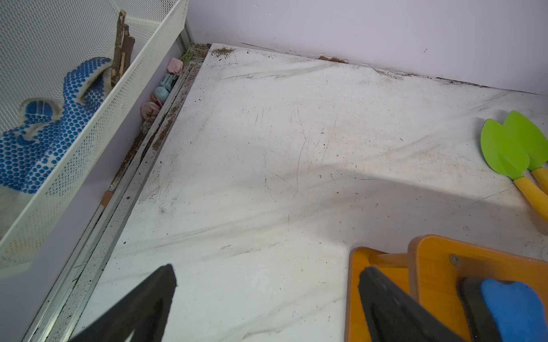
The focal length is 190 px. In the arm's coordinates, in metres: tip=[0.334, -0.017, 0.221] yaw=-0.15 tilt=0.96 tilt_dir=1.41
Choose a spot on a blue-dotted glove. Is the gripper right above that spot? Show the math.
Blue-dotted glove: at (42, 125)
Going straight down, the gripper lands at: (268, 277)
Offset right in the image ≈ -0.243 m
Offset up in the image ≈ 0.136 m
Image right, in the arm's axes = (cos(yaw), sin(yaw)) = (cos(-0.15), sin(-0.15)) = (0.989, -0.149)
Image up, in the arm's axes = (-sin(yaw), cos(yaw)) = (0.149, 0.989)
Move = offset right × image right + offset up × image up = -0.243 × (0.989, -0.149) + 0.136 × (0.149, 0.989) = (-0.220, 0.171) m
New position = tip + move = (0.334, -0.017) + (-0.220, 0.171) = (0.114, 0.154) m
Length of the move = √((-0.220)² + 0.171²) = 0.279 m
Lined up (within 0.02 m)? 0.279 ≥ 0.02, so no
